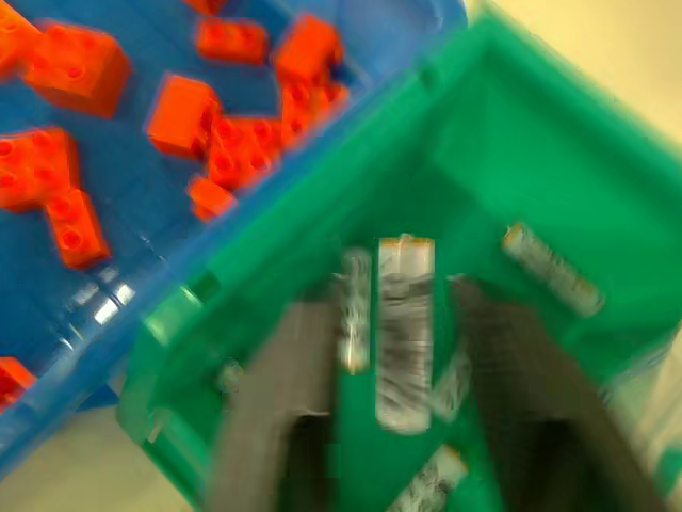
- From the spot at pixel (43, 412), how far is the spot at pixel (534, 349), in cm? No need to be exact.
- 12 centimetres
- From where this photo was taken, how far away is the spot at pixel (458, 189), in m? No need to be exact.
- 0.21 metres
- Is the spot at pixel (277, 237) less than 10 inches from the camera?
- Yes
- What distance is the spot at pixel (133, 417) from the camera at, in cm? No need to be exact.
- 13 centimetres
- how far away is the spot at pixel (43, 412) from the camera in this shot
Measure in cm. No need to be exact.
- 11 centimetres
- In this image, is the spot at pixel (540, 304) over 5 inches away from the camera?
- Yes
